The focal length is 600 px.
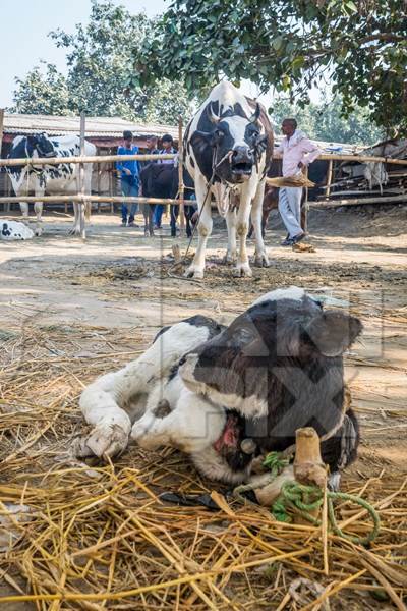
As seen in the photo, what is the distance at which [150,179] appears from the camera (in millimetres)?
13648

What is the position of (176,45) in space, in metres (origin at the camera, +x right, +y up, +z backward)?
(-0.39, 3.80, -8.78)

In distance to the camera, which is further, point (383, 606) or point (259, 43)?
point (259, 43)

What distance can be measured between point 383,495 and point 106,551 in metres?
0.96

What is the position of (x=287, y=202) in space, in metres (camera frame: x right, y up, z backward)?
(1.61, 1.99, -11.54)

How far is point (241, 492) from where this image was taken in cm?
198

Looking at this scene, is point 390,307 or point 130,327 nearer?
point 130,327

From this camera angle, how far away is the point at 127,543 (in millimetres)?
1723

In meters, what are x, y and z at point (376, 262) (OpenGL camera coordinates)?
(2.64, 0.66, -9.15)

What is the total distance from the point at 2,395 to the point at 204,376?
137cm

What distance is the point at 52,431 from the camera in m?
2.55

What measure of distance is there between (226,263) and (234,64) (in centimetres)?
266

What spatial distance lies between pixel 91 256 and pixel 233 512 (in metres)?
8.03

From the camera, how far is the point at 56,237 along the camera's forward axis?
42.5 ft

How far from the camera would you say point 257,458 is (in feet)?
6.54

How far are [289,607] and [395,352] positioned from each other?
270 cm

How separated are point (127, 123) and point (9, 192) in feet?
19.1

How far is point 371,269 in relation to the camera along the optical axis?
26.5 feet

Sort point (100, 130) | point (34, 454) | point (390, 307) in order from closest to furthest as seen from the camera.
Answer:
point (34, 454)
point (390, 307)
point (100, 130)

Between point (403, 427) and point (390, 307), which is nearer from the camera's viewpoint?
point (403, 427)

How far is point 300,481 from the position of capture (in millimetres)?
1701

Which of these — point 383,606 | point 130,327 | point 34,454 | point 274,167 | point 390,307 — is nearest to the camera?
point 383,606

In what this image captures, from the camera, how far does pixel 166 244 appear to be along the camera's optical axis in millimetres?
11664
